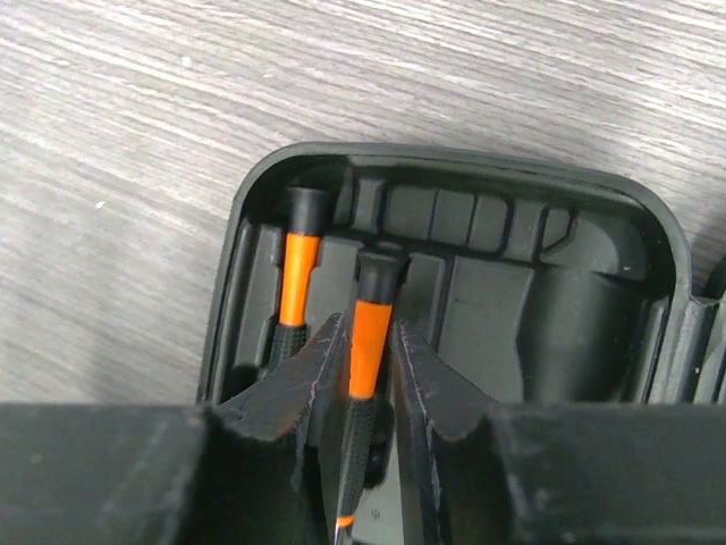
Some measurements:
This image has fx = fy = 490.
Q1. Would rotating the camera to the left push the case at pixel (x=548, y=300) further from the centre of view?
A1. Yes

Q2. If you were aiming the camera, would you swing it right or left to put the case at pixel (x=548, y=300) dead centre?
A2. Right

